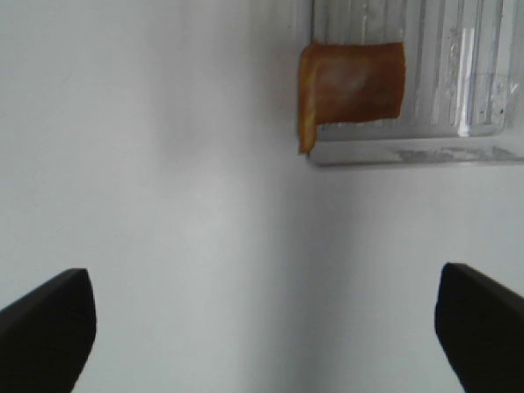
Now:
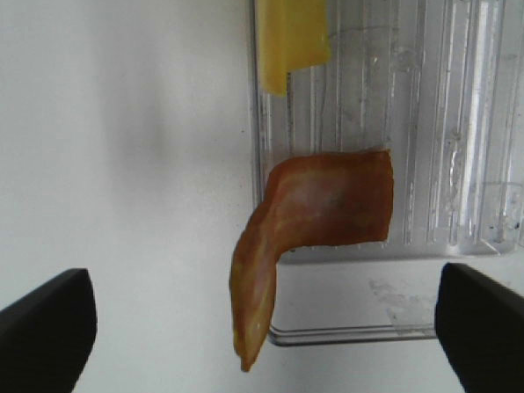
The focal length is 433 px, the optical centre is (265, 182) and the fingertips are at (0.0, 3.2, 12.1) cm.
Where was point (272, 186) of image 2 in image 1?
[312, 62]
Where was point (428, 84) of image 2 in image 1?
out of view
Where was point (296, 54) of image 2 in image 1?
out of view
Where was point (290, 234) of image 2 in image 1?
[324, 108]
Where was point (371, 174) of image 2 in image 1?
[388, 61]
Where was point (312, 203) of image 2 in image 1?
[341, 86]
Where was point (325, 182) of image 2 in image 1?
[352, 69]
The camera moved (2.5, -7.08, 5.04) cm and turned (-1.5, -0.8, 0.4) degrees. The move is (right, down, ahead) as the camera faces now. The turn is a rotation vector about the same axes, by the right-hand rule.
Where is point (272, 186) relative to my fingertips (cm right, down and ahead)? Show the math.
Match in image 1: (312, 62)
Lens distortion: small
Without the rotation = (312, 62) rotated by (1.5, 0.8, -0.4) degrees = (318, 49)
Disparity in y = 49 − 186 = -137 px
Pixels from centre = 49 − 182 = -133 px
Depth = (focal length × move down − pixels from centre × move ahead) ÷ disparity = (433 × (-7.08) − (-133) × 5.04) ÷ (-137) = (-3065.64 − (-670.32)) ÷ (-137) = -2395.32 ÷ (-137) = 17.5 cm
Right of the camera = (x − centre x) × depth ÷ focal length = (272 − 265) × 17.5 ÷ 433 = 0.3 cm
Down from the camera = (y − centre y) × depth ÷ focal length = (186 − 182) × 17.5 ÷ 433 = 0.2 cm
Offset = (right, down, depth) − fingertips = (0.3, 0.2, 17.5) − (0.0, 3.2, 12.1) = (0.3, -3.0, 5.4) cm
Between the fingers? no
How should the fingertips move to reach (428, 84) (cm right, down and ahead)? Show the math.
Match in image 1: out of view, so can't triangulate
Depth by eye ≈ 18.7 cm
Right of the camera = (x − centre x) × depth ÷ focal length = (428 − 265) × 18.7 ÷ 433 = 7.0 cm
Down from the camera = (y − centre y) × depth ÷ focal length = (84 − 182) × 18.7 ÷ 433 = -4.2 cm
Offset = (right, down, depth) − fingertips = (7.0, -4.2, 18.7) − (0.0, 3.2, 12.1) = (7.0, -7.4, 6.6) cm
Between the fingers? no
